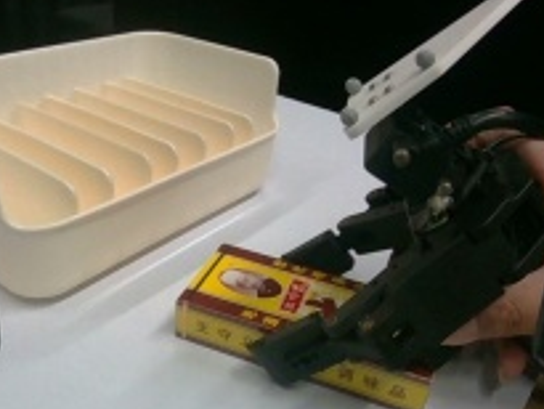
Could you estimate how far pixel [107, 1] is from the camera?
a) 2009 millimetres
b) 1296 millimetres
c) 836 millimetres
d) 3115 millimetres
a
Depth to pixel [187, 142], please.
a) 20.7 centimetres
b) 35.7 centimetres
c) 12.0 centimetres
b
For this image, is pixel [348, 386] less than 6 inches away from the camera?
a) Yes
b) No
b
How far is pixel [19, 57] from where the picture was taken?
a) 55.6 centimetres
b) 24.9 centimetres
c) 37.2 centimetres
c
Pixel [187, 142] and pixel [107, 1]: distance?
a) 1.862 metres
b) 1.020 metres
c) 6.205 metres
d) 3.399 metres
a
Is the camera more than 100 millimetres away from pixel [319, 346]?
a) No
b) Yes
b
